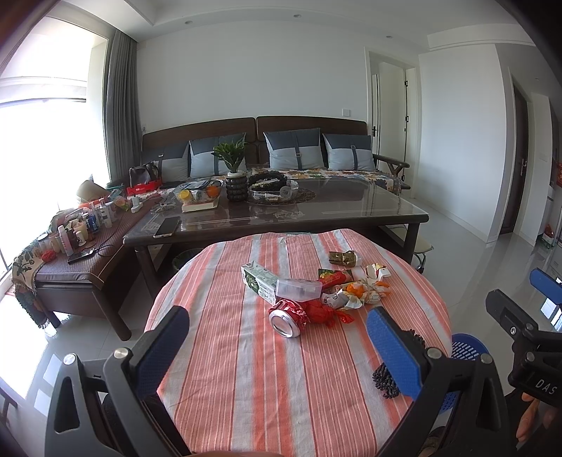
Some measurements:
**Question:** Where along the depth axis is the round desk @ [246, 387], counting from the camera? Roughly is fine. Tell me briefly.
**Answer:** The depth is 0.3 m.

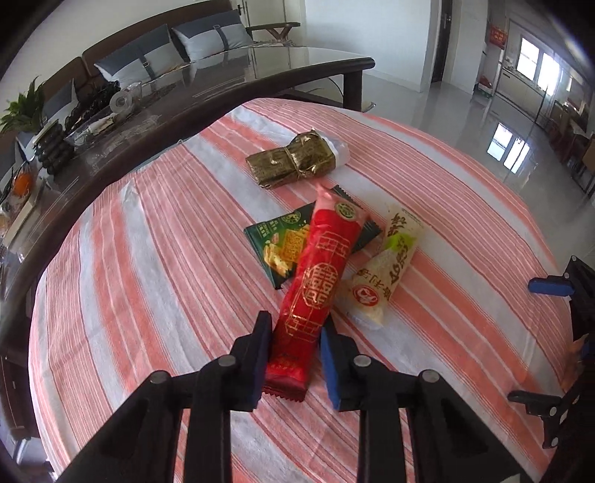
**Question:** Where along the depth axis is the spot at [148, 112], counting from the camera? Roughly is fine. Tell me briefly.
**Answer:** The depth is 0.3 m.

